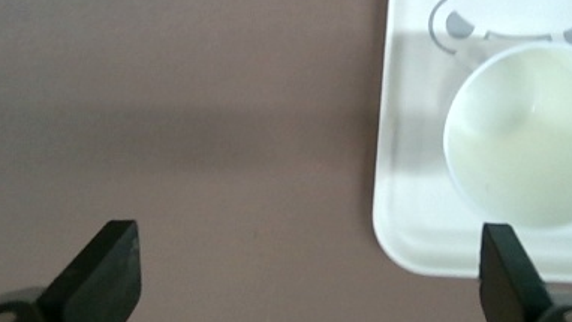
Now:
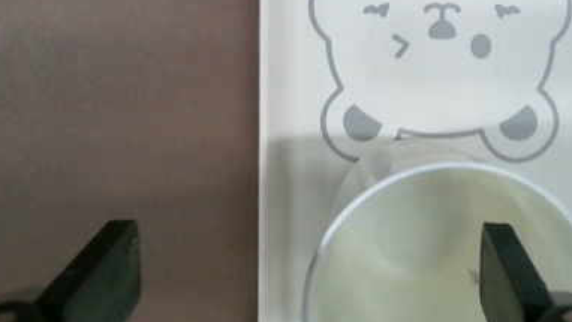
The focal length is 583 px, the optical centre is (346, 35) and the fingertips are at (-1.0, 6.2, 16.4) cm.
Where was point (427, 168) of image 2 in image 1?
[518, 55]
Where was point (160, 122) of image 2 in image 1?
[308, 17]
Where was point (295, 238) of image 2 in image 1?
[404, 109]
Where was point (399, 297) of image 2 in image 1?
[480, 153]
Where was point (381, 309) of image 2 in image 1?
[468, 159]
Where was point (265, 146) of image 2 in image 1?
[390, 38]
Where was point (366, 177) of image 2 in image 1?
[469, 63]
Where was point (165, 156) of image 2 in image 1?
[310, 43]
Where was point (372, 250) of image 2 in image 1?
[461, 120]
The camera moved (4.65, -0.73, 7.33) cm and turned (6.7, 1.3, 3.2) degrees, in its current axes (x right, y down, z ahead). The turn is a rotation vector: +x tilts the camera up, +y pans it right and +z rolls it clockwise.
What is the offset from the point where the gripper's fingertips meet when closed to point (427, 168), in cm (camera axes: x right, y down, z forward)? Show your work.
In image 1: (518, 55)
Lens distortion: small
With the camera's turn undone = (518, 55) rotated by (-6.7, -1.3, -3.2) degrees = (508, 114)
Disparity in x = 508 - 427 = 81 px
Pixels from centre = 508 - 346 = 162 px
Depth = (focal length × move right - pixels from centre × move ahead) / disparity = (583 × 4.65 - 162 × 7.33) / 81 = (2710.95 - 1187.46) / 81 = 1523.49 / 81 = 18.8 cm
Right of the camera = (x - centre x) × depth / focal length = (427 - 346) × 18.8 / 583 = 2.6 cm
Down from the camera = (y - centre y) × depth / focal length = (168 - 35) × 18.8 / 583 = 4.3 cm
Offset = (right, down, depth) - fingertips = (2.6, 4.3, 18.8) - (-1.0, 6.2, 16.4) = (3.6, -1.9, 2.4) cm
Between the fingers? no
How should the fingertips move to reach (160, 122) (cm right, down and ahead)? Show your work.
In image 1: (308, 17)
Lens distortion: small
With the camera's turn undone = (308, 17) rotated by (-6.7, -1.3, -3.2) degrees = (295, 88)
Disparity in x = 295 - 160 = 135 px
Pixels from centre = 295 - 346 = -51 px
Depth = (focal length × move right - pixels from centre × move ahead) / disparity = (583 × 4.65 - (-51) × 7.33) / 135 = (2710.95 - (-373.83)) / 135 = 3084.78 / 135 = 22.9 cm
Right of the camera = (x - centre x) × depth / focal length = (160 - 346) × 22.9 / 583 = -7.3 cm
Down from the camera = (y - centre y) × depth / focal length = (122 - 35) × 22.9 / 583 = 3.4 cm
Offset = (right, down, depth) - fingertips = (-7.3, 3.4, 22.9) - (-1.0, 6.2, 16.4) = (-6.3, -2.8, 6.5) cm
Between the fingers? no
